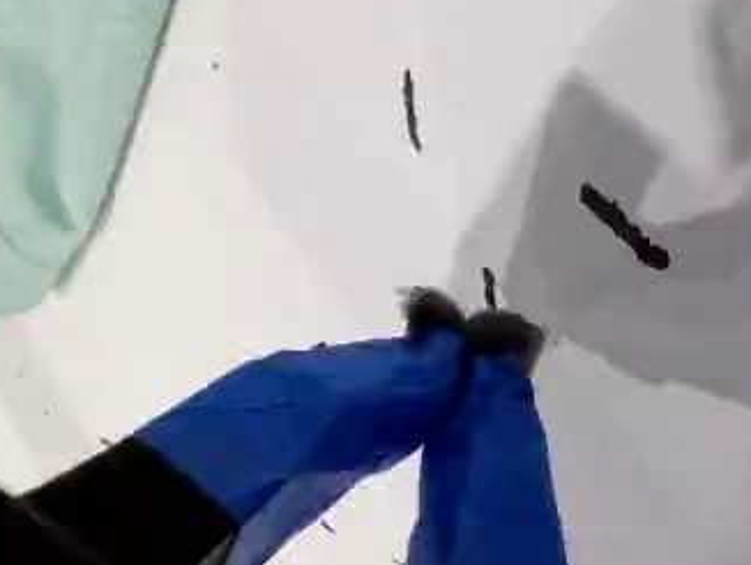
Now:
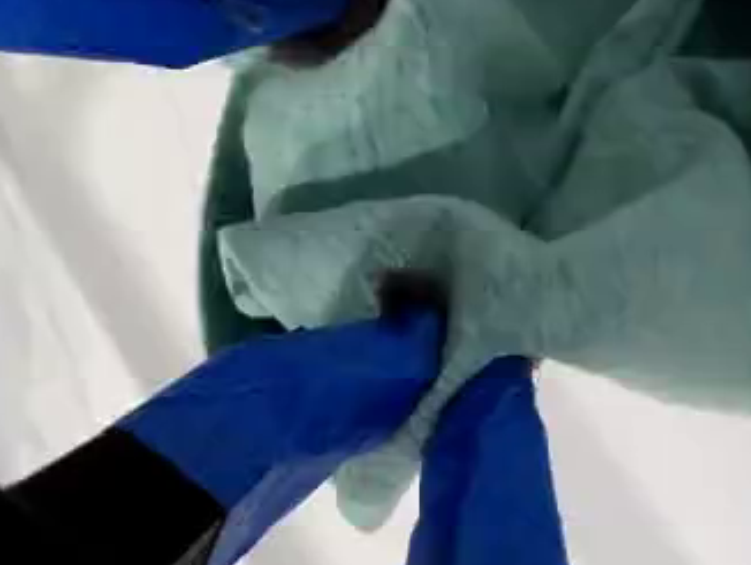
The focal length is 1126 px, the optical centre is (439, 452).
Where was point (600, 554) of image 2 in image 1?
out of view
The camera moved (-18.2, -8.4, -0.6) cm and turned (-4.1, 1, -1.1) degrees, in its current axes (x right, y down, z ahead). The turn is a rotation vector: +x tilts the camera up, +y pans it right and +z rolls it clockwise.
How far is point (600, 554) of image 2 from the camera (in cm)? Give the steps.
Same point in image 1: out of view, so can't triangulate
Estimated depth ≈ 31.3 cm
